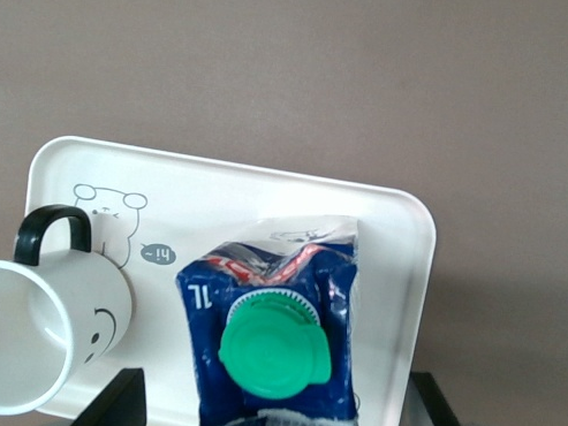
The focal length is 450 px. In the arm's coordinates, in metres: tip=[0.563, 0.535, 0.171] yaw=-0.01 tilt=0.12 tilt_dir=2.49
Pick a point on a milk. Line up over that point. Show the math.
Milk: at (273, 357)
Where the gripper would land: (281, 382)
Offset right in the picture ~ 0.002 m
Offset up in the picture ~ 0.019 m
Picture right, in the arm's axes = (cos(yaw), sin(yaw)) = (cos(-0.01), sin(-0.01)) = (1.000, -0.010)
Picture up, in the arm's axes = (-sin(yaw), cos(yaw)) = (0.010, 1.000)
Move = offset right * picture right + offset up * picture up = 0.002 * (1.000, -0.010) + 0.019 * (0.010, 1.000) = (0.002, 0.019) m
New position = tip + move = (0.563, 0.535) + (0.002, 0.019) = (0.565, 0.554) m
Length of the move = sqrt(0.002**2 + 0.019**2) = 0.019 m
Lined up before moving (within 0.02 m)? 0.019 < 0.02, so yes
